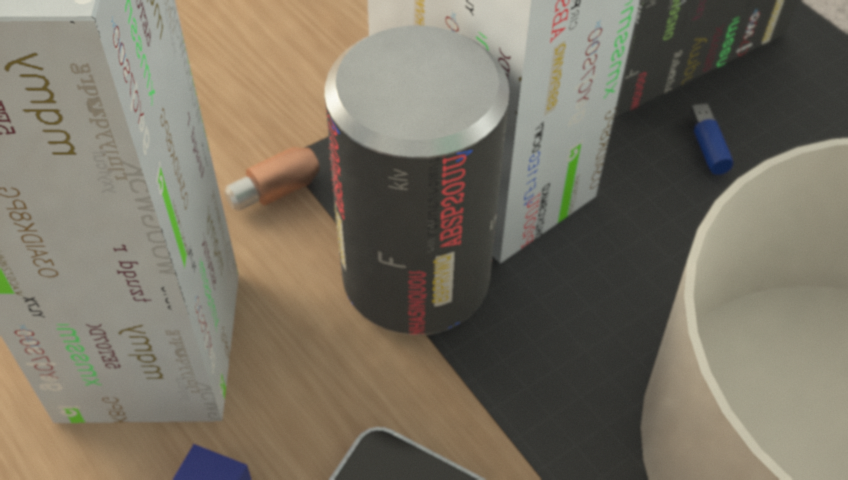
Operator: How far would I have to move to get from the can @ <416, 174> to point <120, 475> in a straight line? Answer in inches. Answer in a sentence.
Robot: Measured point to point, the can @ <416, 174> and point <120, 475> are 7 in apart.
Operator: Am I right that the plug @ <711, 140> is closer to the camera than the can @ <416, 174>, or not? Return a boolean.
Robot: false
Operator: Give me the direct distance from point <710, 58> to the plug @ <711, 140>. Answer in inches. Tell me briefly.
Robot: Between point <710, 58> and the plug @ <711, 140>, the distance is 2 in.
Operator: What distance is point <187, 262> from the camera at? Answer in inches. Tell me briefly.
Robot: The picture puts point <187, 262> at a depth of 14 in.
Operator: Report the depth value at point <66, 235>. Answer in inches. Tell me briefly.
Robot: Point <66, 235> appears at a camera distance of 12 in.
